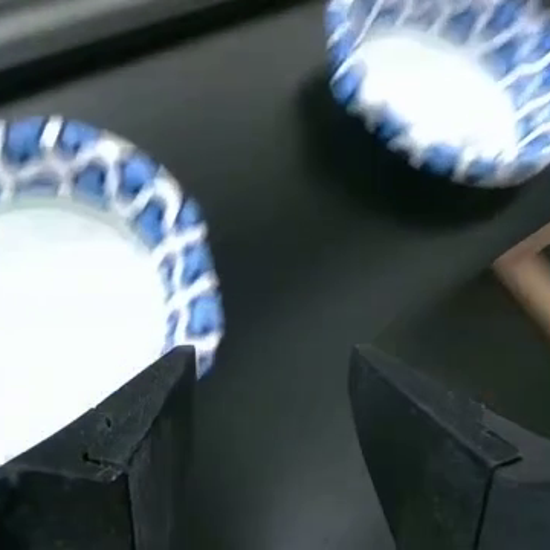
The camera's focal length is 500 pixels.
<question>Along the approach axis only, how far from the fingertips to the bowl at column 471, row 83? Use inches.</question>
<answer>about 11.8 inches</answer>
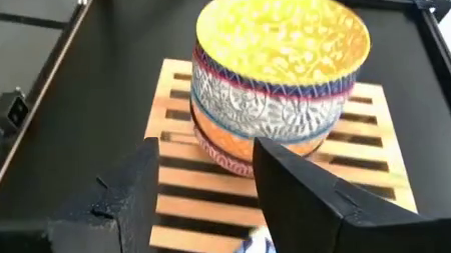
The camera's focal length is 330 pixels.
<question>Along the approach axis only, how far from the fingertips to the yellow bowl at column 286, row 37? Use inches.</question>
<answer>about 6.7 inches</answer>
